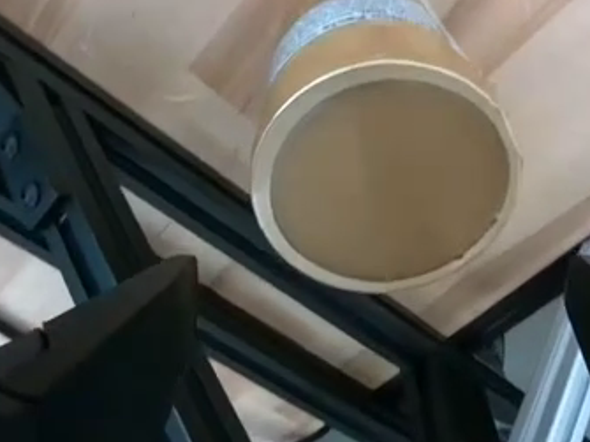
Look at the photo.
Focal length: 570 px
In the approach direction, what's the distance between the fingertips and the round cardboard tube at (379, 129)? Tell me briefly. That'd be 1.5 centimeters.
What's the lateral misalignment of the round cardboard tube at (379, 129) relative to the jaws? Tell me briefly. 0.1 centimeters left to line up with the round cardboard tube at (379, 129).
In the end effector frame, what up/down move lines me up with the round cardboard tube at (379, 129)? Tell me briefly. Around 2.5 centimeters up, I think.
